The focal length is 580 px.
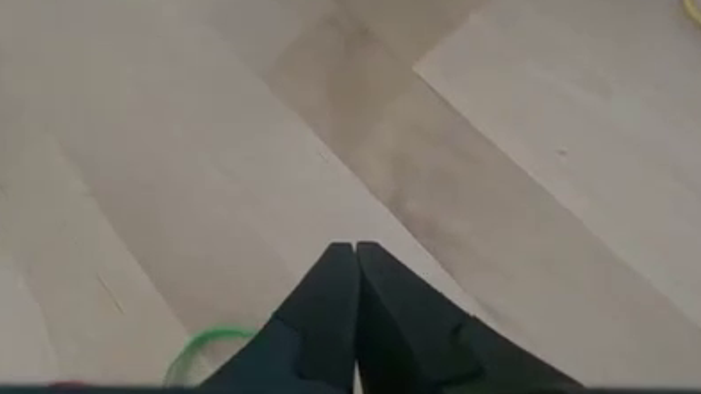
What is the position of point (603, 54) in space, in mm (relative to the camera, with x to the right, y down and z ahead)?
(98, -56, 235)

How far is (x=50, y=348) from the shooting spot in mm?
237

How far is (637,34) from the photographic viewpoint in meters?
0.23

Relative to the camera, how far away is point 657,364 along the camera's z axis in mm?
203

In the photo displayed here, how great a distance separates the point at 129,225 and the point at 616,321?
7.64 inches

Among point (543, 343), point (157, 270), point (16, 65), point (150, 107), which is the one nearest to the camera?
point (543, 343)

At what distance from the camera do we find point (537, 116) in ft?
0.76

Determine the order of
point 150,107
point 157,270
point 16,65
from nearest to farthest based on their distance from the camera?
point 157,270 → point 150,107 → point 16,65

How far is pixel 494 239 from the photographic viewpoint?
0.728 feet

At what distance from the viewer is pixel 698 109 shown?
0.22 meters

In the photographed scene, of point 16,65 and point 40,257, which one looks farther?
point 16,65

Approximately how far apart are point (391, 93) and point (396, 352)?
0.588 feet

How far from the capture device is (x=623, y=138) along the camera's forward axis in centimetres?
22.5

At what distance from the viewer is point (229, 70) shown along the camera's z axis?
0.853ft

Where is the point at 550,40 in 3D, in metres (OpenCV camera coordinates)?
(0.079, -0.063, 0.239)

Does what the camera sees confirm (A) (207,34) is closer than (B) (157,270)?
No

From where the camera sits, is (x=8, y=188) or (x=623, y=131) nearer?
(x=623, y=131)

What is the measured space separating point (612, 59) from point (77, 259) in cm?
23.7

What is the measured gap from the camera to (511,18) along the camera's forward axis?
245mm

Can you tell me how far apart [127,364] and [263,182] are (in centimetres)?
9.3

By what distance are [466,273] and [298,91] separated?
104 mm

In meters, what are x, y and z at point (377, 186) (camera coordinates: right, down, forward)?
(0.010, -0.004, 0.234)

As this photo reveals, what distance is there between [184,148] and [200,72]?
3.8cm
